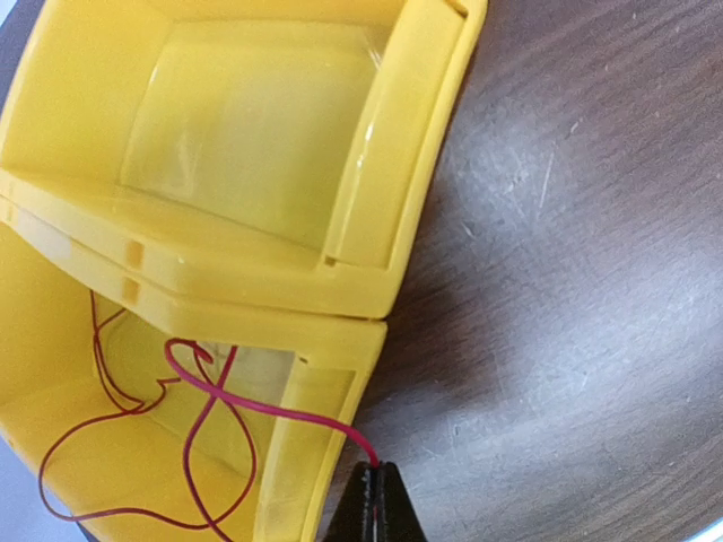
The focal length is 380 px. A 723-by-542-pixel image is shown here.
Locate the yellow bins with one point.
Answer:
(226, 243)

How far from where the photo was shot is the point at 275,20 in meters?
0.146

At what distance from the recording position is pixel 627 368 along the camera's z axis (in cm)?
12.6

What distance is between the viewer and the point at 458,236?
5.49 inches

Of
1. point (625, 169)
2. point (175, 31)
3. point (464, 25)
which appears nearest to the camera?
point (464, 25)

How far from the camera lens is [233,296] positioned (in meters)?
0.086

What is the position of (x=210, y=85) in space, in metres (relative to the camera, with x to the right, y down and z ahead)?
(-0.078, -0.096, 0.157)

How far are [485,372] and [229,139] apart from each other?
0.148 meters

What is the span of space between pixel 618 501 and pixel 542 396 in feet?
0.236

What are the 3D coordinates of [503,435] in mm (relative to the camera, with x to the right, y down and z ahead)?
(54, 62, 140)

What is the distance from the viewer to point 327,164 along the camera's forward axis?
0.480ft

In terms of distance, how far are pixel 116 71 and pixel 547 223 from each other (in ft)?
0.707

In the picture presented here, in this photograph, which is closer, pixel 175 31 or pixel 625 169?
pixel 625 169

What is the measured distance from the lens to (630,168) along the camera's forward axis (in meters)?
0.120

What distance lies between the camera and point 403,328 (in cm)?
14.7

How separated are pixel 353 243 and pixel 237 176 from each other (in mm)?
82

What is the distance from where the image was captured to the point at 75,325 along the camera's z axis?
17.3cm

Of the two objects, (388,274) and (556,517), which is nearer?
(388,274)
